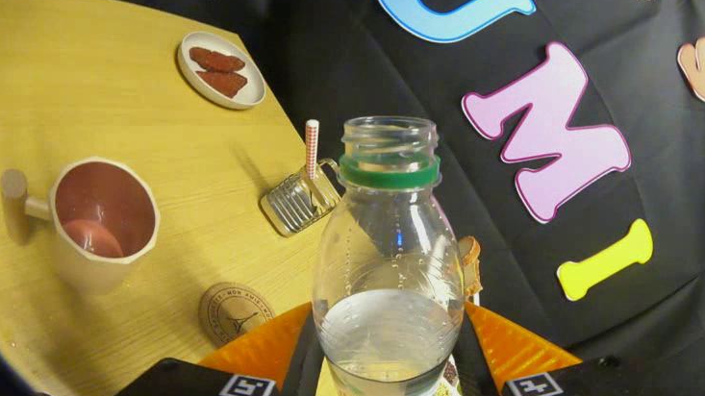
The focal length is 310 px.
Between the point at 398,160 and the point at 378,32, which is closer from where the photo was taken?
the point at 398,160

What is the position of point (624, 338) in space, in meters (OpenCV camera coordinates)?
(0.804, 0.532, 0.593)

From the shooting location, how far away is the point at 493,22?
510mm

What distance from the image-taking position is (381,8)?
567 mm

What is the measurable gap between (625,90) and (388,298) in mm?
761

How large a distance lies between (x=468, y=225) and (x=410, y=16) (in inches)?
21.33

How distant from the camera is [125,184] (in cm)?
17.4

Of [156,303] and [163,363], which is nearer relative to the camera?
[163,363]

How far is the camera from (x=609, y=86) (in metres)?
0.476

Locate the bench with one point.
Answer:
[56, 78]

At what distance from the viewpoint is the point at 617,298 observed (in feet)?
1.999

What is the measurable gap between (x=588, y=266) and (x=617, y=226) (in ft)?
0.459

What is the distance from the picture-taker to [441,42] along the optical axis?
21.92 inches

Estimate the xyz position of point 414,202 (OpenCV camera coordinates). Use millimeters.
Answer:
(19, 2, 95)

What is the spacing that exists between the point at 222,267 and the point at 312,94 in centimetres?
50.0

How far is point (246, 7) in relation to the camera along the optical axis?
25.96 inches

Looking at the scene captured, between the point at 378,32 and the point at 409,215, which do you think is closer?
the point at 409,215

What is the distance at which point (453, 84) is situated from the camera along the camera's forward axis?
577 millimetres
